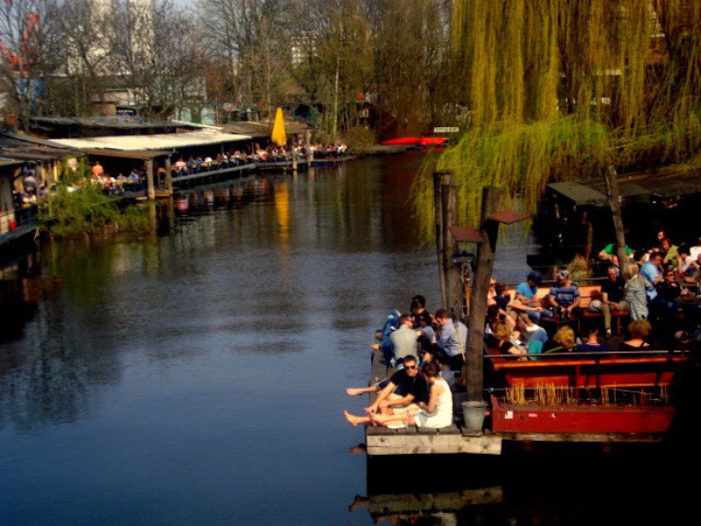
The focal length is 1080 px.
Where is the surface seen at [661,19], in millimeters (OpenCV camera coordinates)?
(6614, -5175, 23047)

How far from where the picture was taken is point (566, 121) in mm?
23688

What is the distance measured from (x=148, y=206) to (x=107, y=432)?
34698 mm

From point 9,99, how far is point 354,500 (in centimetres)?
6454

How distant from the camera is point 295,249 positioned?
36.3 metres

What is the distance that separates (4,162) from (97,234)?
17.2 feet

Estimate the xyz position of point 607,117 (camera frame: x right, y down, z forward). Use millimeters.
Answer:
(5678, -3200, 23938)

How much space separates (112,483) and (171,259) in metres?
20.1

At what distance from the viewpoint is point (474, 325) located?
1416cm

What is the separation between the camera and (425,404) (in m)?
14.3

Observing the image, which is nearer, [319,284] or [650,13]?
[650,13]

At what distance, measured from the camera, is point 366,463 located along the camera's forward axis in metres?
15.5

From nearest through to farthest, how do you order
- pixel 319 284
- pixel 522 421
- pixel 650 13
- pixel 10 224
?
pixel 522 421 < pixel 650 13 < pixel 319 284 < pixel 10 224

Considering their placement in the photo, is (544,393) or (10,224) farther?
(10,224)

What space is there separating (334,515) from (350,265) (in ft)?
61.5

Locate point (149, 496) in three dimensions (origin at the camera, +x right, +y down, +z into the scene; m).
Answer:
(-2.70, 3.13, 14.57)

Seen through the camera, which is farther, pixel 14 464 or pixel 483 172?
pixel 483 172

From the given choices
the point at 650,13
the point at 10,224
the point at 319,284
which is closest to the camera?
the point at 650,13

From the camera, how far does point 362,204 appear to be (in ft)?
165

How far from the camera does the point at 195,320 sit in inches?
986

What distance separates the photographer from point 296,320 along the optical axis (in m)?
24.8

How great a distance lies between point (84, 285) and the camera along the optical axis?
30203 millimetres

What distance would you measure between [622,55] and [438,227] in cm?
647
